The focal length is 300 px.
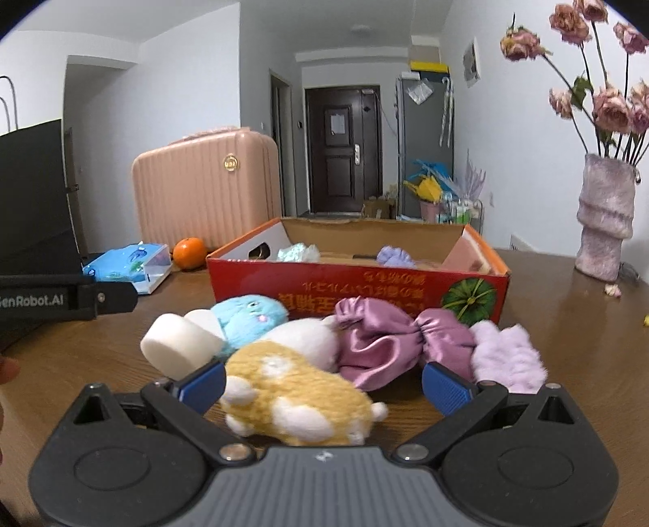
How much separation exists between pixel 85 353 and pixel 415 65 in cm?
344.5

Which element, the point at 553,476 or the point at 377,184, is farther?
the point at 377,184

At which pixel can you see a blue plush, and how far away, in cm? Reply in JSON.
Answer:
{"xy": [248, 314], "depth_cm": 27.5}

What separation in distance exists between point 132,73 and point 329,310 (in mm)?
3896

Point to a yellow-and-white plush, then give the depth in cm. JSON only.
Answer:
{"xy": [296, 397], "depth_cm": 15.7}

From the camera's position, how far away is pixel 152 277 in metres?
0.42

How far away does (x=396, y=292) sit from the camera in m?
0.29

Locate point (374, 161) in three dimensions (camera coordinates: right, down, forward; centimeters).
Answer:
(76.2, -205.7, 437.2)

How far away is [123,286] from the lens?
15.4cm

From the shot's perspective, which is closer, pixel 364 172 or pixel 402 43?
pixel 402 43

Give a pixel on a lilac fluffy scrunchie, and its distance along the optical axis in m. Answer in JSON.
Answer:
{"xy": [507, 357], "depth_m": 0.185}

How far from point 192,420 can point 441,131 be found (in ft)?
10.37

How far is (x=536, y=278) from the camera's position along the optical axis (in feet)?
1.38

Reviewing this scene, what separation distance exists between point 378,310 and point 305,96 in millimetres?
4988

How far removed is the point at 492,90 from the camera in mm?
1327

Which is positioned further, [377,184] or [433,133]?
[377,184]

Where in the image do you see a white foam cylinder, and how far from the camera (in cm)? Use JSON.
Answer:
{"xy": [179, 351], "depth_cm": 21.2}

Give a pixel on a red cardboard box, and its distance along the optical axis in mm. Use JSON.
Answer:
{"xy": [284, 284], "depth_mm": 315}

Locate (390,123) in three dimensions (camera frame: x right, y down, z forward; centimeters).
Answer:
(99.4, -261.2, 405.3)

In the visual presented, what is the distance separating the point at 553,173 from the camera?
0.86 metres

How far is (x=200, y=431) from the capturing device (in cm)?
6.2

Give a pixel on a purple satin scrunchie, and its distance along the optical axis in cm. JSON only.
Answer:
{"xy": [385, 343], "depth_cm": 21.1}

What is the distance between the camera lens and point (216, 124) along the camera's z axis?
7.969 ft
